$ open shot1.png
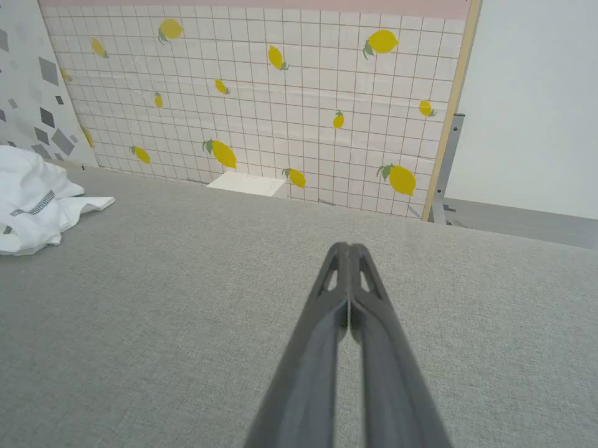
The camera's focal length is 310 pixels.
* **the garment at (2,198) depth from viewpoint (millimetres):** 361
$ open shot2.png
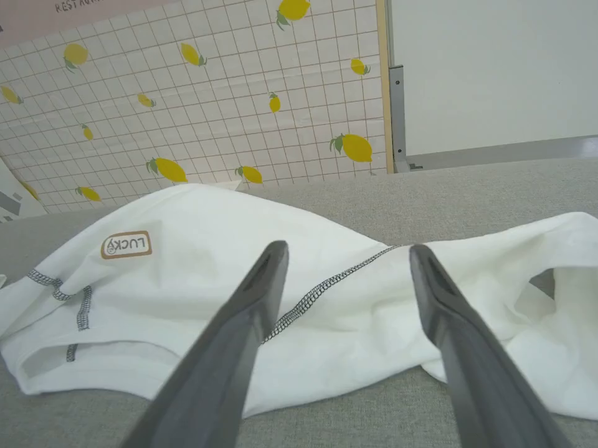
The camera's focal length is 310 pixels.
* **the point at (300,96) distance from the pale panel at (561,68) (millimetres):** 762
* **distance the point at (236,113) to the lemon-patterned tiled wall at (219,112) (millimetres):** 46
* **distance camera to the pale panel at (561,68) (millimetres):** 782
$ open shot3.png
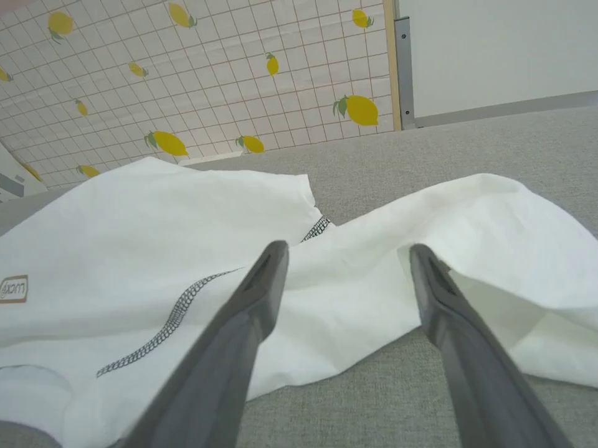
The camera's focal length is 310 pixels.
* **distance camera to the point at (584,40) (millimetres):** 728
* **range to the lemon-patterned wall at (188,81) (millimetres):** 836
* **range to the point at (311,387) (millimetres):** 142
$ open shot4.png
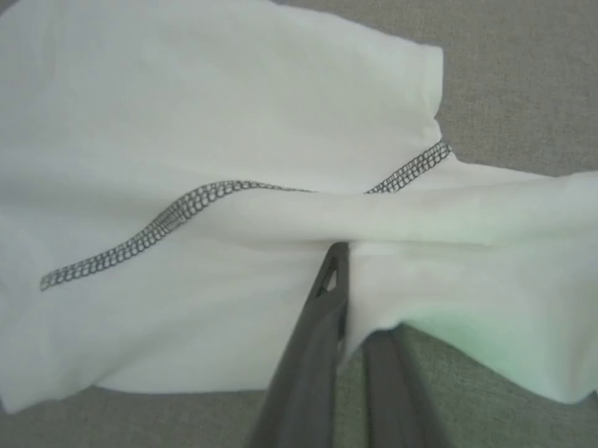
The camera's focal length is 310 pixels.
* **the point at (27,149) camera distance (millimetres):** 174
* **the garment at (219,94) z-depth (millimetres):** 164
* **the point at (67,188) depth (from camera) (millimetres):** 158
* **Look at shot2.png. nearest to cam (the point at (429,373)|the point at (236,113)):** point at (429,373)
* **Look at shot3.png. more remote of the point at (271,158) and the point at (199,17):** point at (199,17)
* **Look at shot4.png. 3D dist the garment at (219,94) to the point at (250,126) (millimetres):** 26
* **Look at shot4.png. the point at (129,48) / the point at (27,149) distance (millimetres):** 76
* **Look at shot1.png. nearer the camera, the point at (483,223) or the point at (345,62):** point at (345,62)
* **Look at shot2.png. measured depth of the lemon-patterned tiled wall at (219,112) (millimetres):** 870
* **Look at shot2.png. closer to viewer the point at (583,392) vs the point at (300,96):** point at (583,392)
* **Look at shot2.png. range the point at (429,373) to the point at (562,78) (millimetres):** 1080
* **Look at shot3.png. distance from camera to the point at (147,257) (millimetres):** 212
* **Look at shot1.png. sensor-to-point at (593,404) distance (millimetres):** 189
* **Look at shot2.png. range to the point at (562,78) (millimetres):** 797
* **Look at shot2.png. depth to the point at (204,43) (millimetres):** 770
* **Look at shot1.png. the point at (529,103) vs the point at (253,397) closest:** point at (253,397)
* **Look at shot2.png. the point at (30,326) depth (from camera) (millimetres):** 272
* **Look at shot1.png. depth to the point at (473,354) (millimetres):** 226
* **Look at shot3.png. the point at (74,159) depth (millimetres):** 1080
